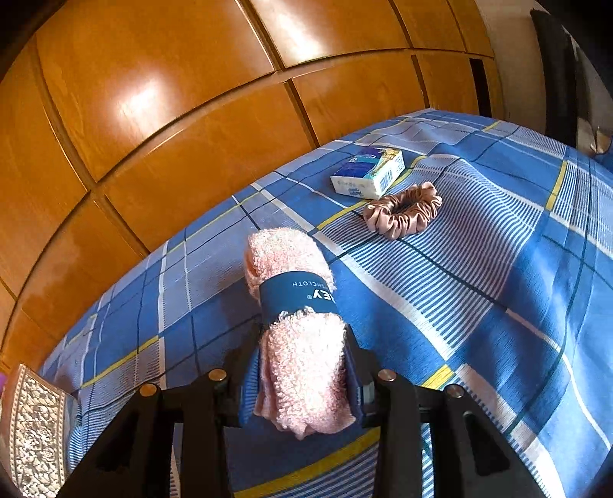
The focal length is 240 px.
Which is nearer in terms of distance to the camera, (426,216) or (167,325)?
(426,216)

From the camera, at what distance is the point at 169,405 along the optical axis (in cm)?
6.1

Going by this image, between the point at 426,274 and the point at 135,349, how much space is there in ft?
0.87

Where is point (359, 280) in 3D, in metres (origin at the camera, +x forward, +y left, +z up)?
(0.149, -0.037, -0.008)

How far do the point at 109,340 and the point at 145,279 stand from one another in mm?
104

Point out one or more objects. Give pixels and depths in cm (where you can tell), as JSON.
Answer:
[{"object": "pink rolled washcloth", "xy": [298, 325], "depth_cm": 9.7}, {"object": "pink satin scrunchie", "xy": [402, 210]}, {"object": "bedsheet", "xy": [479, 306], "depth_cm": 10.1}, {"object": "tissue pack", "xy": [370, 172], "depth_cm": 20.7}]

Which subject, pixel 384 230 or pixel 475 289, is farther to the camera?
pixel 384 230

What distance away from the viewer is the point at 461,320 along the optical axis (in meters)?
0.10

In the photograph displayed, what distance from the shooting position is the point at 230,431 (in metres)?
0.10

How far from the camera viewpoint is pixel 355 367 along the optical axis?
7.9cm

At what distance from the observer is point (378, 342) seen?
11.4 cm

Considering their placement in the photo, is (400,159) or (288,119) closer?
(400,159)

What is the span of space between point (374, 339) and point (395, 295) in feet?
0.10

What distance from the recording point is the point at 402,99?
428mm

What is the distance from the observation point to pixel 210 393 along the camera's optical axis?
0.07m

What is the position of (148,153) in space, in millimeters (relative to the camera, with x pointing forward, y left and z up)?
(294, 252, 188)

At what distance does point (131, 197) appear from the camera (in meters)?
0.31

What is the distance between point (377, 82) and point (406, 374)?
0.56m
